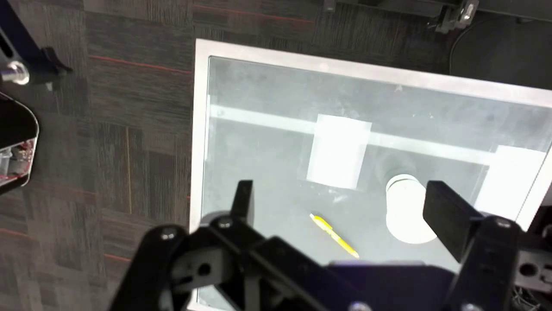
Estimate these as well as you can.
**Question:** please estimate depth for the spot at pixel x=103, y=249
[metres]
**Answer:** Roughly 2.07m.

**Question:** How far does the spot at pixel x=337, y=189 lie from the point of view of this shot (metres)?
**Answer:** Roughly 0.63m.

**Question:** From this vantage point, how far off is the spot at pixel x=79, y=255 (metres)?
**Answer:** Roughly 2.13m.

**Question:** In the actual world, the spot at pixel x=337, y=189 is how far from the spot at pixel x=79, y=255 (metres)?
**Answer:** Roughly 2.17m.

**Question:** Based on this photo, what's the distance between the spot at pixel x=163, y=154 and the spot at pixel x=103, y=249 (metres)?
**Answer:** Roughly 0.86m.

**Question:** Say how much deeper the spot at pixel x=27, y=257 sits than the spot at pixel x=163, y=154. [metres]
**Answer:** Roughly 0.47m.

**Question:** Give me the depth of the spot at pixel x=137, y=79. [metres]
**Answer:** Roughly 1.63m.

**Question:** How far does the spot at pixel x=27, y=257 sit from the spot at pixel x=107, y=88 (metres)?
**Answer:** Roughly 1.46m.

